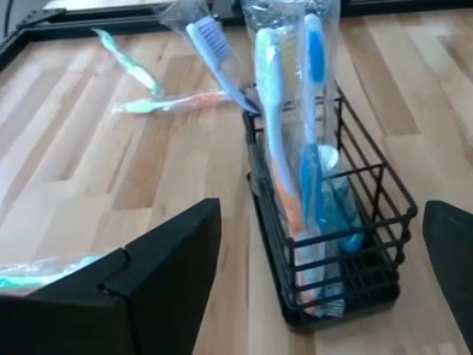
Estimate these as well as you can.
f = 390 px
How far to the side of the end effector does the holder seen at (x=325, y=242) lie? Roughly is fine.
0.01 m right
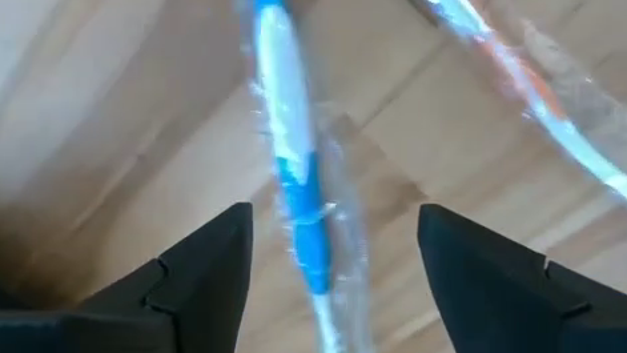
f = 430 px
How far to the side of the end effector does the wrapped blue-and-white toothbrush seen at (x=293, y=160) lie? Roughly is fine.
0.01 m left
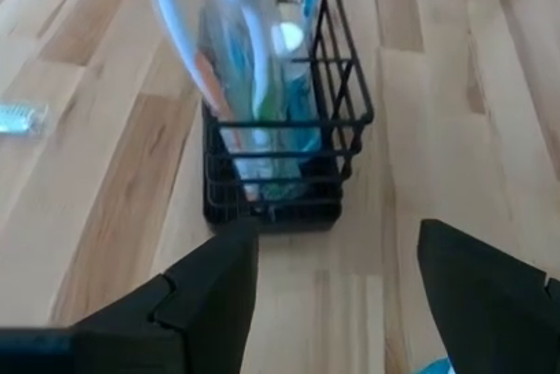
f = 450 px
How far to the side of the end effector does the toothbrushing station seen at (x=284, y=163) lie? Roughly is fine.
0.02 m left
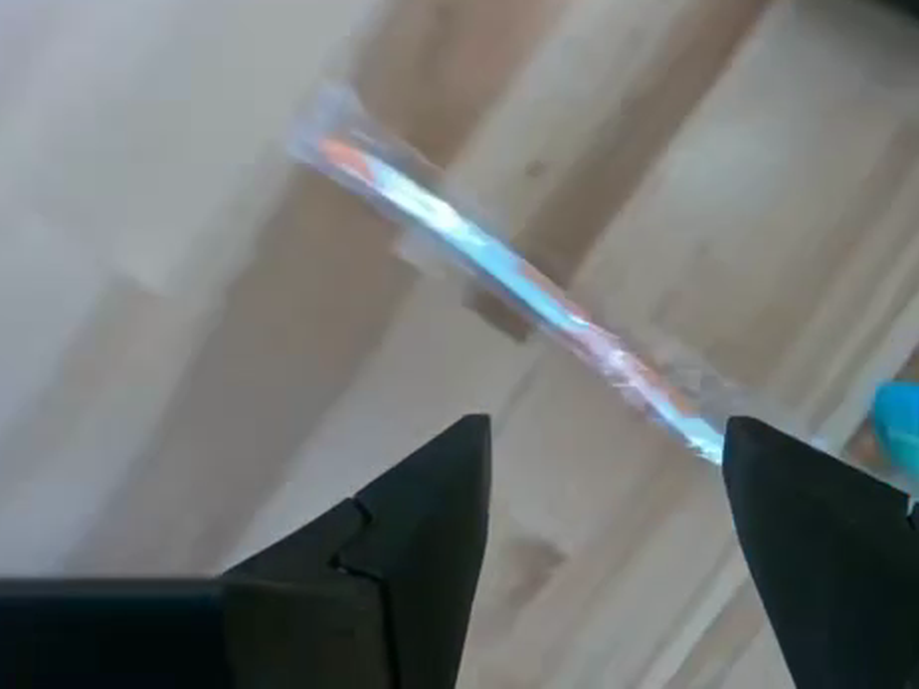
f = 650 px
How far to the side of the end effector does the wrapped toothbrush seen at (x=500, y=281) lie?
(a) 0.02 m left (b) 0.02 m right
(a)
